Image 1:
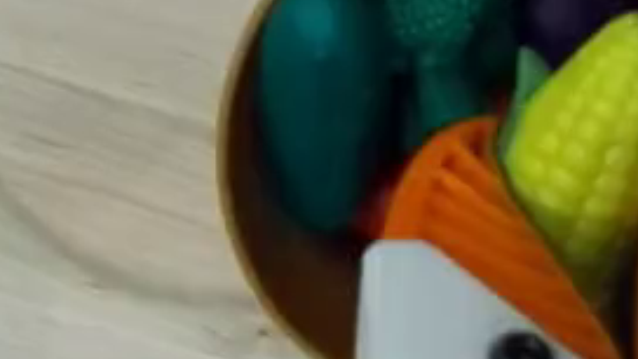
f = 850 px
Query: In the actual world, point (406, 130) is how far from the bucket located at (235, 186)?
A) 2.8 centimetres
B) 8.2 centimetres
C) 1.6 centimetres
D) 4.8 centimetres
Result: D
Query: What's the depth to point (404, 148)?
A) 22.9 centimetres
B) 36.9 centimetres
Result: A
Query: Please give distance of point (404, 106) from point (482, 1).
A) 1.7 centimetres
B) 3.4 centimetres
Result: B
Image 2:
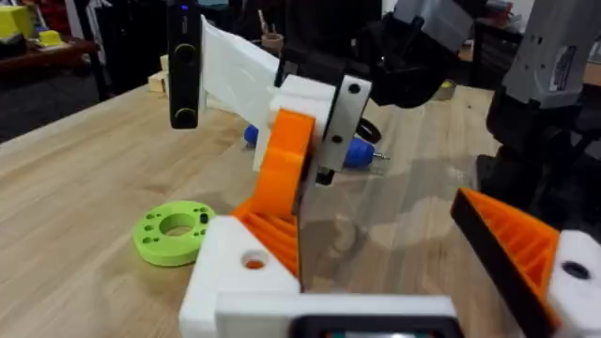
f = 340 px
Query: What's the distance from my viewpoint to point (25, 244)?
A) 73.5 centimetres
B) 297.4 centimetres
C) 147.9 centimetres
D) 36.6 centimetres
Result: D
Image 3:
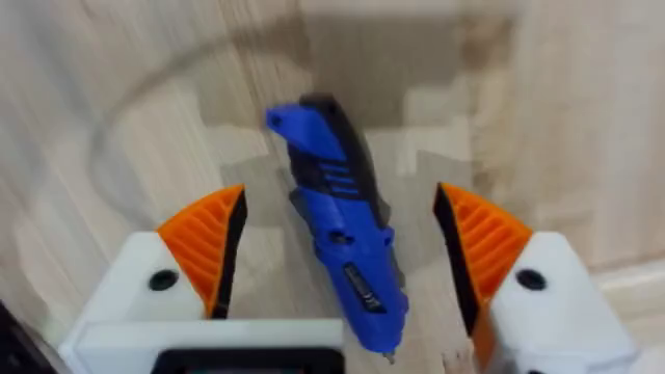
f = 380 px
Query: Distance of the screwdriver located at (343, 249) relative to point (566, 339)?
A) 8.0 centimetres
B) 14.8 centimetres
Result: B
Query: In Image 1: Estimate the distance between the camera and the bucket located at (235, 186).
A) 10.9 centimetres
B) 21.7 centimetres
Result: B
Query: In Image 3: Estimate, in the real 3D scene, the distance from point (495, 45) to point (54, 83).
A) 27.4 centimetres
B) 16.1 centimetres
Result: A
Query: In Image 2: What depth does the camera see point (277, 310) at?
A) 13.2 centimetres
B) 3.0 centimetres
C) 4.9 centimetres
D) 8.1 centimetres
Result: D
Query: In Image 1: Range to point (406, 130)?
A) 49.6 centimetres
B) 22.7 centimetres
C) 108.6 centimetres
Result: B
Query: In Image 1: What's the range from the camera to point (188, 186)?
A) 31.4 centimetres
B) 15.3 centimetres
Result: A
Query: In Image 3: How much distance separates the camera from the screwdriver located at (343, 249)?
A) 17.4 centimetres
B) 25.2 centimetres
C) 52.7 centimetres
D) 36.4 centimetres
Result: B
